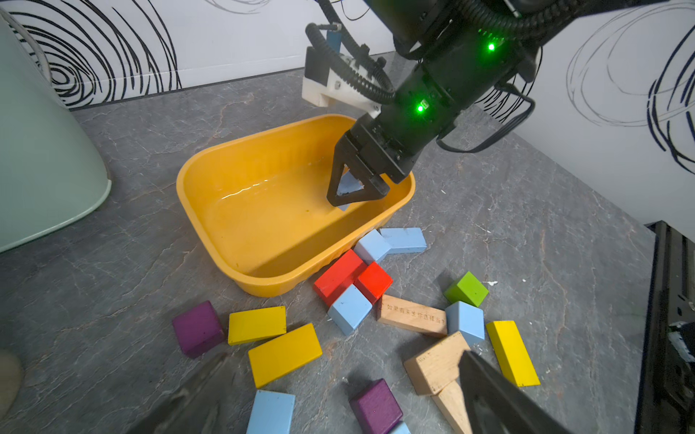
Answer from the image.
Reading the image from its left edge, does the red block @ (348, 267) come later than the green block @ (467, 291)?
No.
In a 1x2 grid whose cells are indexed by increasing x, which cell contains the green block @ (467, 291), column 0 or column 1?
Column 1.
